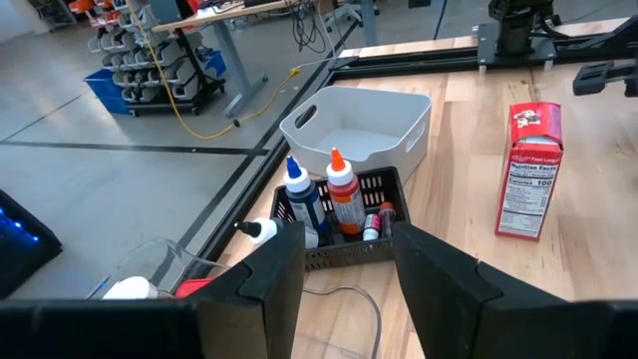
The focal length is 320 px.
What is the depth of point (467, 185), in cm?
41.4
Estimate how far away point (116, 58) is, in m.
2.809
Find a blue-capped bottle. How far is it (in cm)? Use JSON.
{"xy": [302, 192], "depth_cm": 35.8}
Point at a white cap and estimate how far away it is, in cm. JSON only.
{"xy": [134, 288], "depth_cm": 26.8}
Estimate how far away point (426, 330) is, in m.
0.082
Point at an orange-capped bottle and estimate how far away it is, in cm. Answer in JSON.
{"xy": [344, 189], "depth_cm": 34.9}
